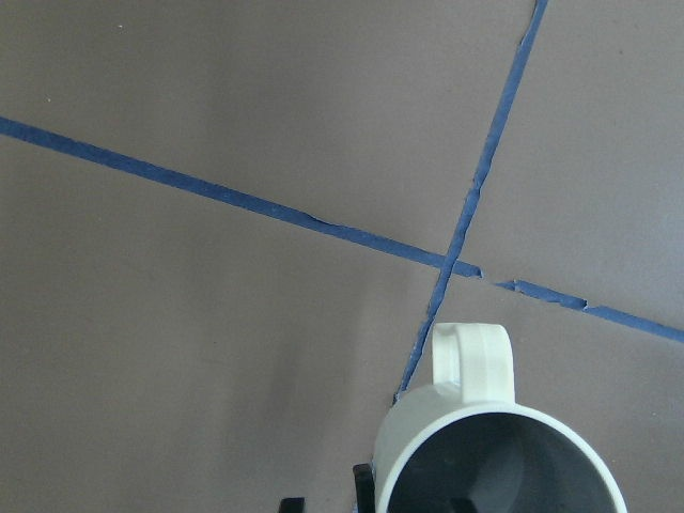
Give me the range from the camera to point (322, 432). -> ~37.7 centimetres.
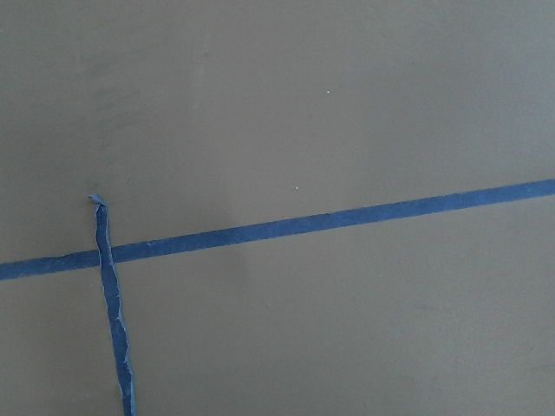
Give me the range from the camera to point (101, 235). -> ~24.3 centimetres.
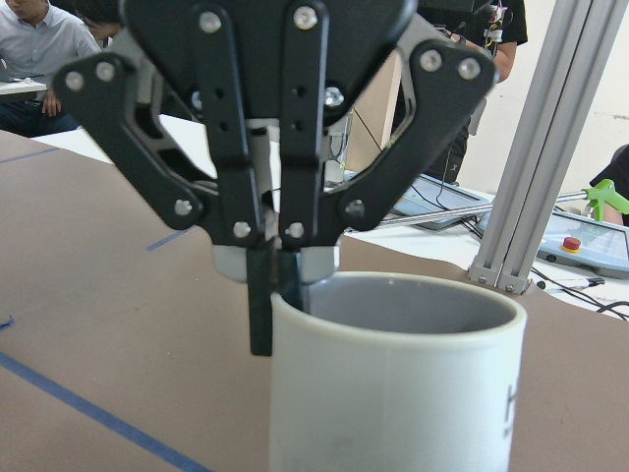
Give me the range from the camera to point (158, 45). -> ~11.8 centimetres.
